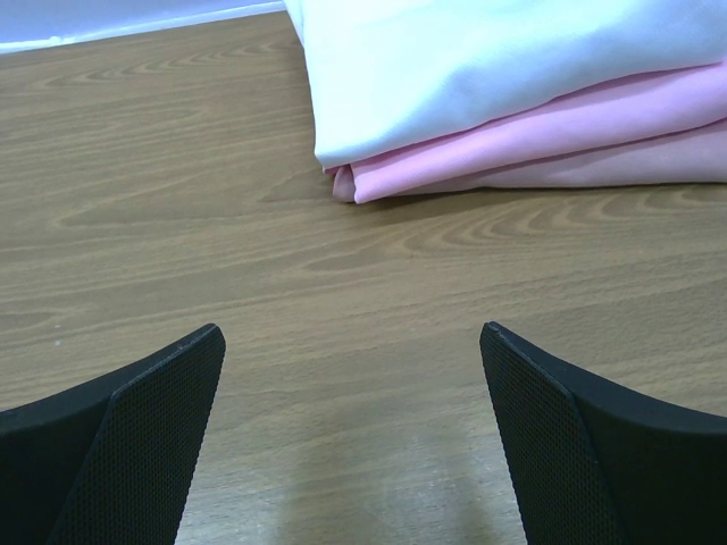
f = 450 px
### What depth does the camera see the spot at pixel (675, 221) at? [inches]
The depth is 9.8 inches.

### how far apart the spot at pixel (636, 141) and the spot at pixel (469, 92)
[inches]
~4.1 inches

### Now determine: the spot at pixel (526, 89) or the spot at pixel (86, 474), which is farther from the camera?
I think the spot at pixel (526, 89).

### Looking at this photo, what's the depth of the spot at pixel (469, 92)? [inches]
It's about 8.7 inches away.

### Need depth of the spot at pixel (636, 141) from the camera. [inches]
Roughly 9.7 inches.

### Estimate the distance from the camera to the spot at pixel (479, 260). [inches]
Depth: 9.7 inches.

### Compute the depth of the spot at pixel (478, 164) in camera coordinates. [inches]
It's 9.4 inches away.

### Tell me the distance between the spot at pixel (86, 474) and the spot at pixel (526, 89). [inches]
9.1 inches

